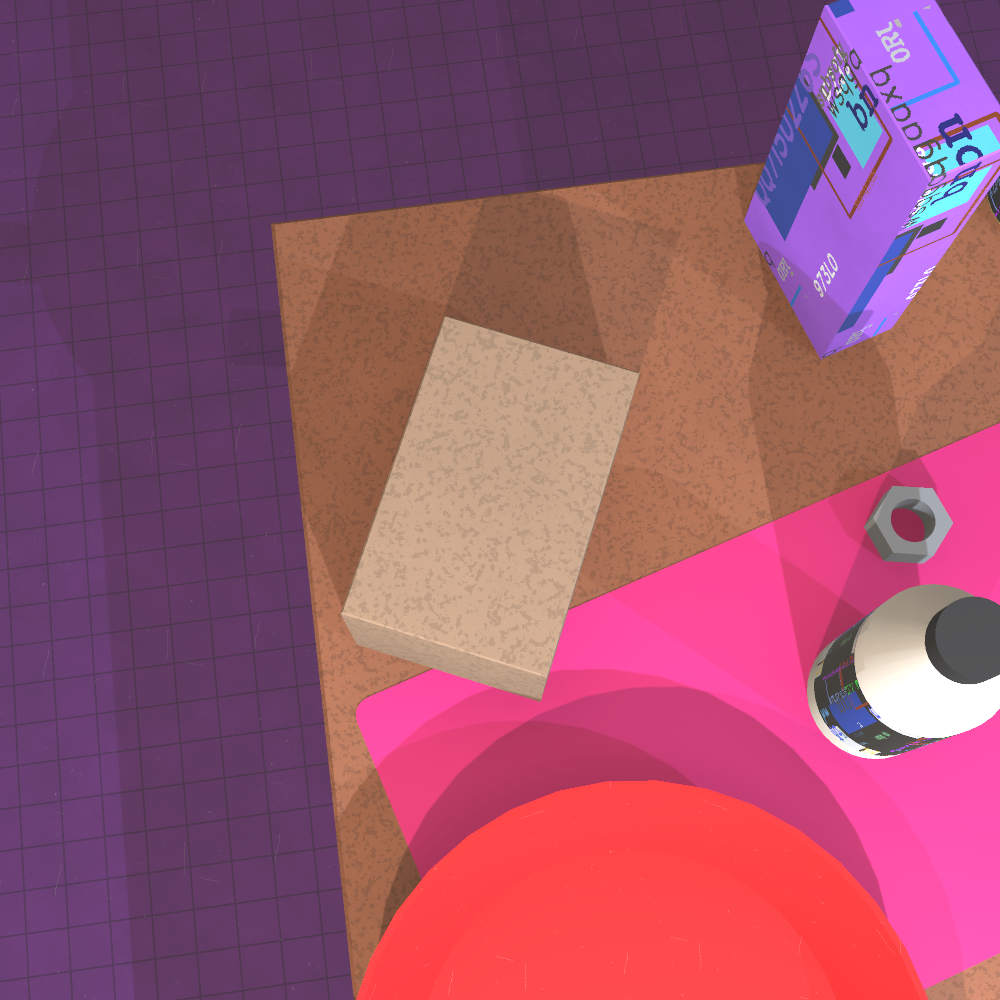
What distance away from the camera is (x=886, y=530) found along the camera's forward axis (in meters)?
0.657

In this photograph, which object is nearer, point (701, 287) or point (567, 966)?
point (567, 966)

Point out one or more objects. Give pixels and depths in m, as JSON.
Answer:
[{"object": "box", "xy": [489, 508], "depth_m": 0.597}, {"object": "nut", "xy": [920, 506], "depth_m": 0.667}]

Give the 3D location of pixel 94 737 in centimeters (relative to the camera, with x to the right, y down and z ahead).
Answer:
(-40.0, 23.4, 141.1)

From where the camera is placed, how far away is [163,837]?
1.385 m

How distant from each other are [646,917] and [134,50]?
51.23 inches

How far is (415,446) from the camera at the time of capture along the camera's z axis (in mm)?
604

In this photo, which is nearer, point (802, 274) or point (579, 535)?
point (579, 535)

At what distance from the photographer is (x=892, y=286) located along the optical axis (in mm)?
633

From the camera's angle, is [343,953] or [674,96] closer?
[343,953]

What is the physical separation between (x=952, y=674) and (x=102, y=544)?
110.8 centimetres

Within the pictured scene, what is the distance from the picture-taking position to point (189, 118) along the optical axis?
5.231 ft

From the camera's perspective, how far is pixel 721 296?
707 mm

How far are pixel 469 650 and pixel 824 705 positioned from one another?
6.42 inches

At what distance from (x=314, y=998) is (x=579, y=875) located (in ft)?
2.653

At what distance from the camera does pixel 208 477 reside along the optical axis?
1.483 metres

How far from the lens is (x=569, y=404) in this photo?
61.0cm

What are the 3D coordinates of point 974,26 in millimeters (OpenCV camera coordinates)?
(542, -541, 1632)
